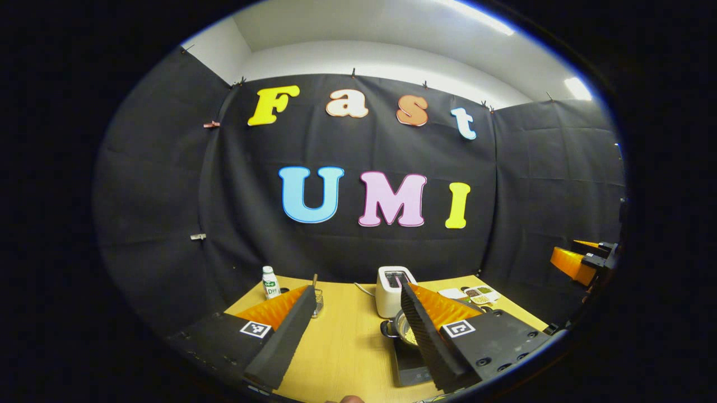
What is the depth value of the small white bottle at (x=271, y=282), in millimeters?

approx. 535 mm

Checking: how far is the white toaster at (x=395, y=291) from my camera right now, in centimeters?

approx. 49.7 cm

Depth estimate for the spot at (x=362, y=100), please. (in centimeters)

approx. 91.7 cm

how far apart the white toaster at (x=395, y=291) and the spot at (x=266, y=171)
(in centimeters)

approx. 87.9 cm

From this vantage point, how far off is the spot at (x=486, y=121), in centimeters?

approx. 98.2 cm

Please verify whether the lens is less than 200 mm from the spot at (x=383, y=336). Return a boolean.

false

